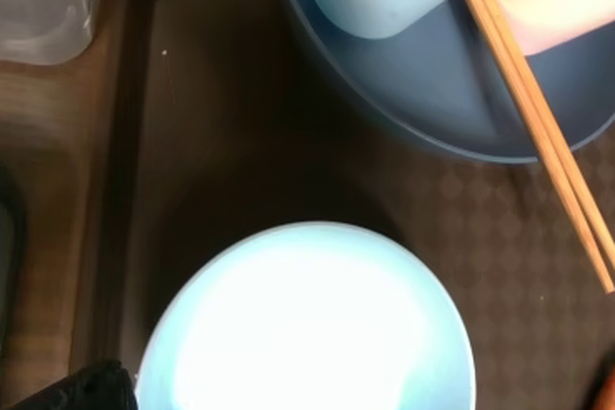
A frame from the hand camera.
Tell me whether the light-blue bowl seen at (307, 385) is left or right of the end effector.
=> left
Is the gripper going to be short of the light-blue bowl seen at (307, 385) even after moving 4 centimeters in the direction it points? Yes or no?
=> yes
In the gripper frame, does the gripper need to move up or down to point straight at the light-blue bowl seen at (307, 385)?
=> down
